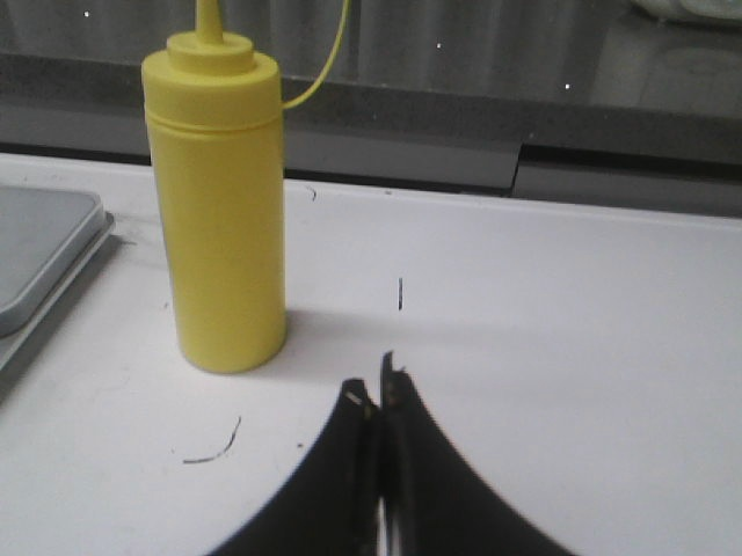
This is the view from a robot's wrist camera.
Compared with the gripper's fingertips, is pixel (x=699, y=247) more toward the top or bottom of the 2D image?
Pixel (x=699, y=247) is closer to the top edge than the gripper's fingertips.

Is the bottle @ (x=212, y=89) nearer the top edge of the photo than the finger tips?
Yes.

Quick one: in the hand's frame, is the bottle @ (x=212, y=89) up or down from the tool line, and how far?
Move the gripper 5.5 cm up.

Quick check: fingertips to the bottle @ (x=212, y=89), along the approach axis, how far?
Roughly 15.0 cm.

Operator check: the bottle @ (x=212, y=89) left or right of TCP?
My answer: left.

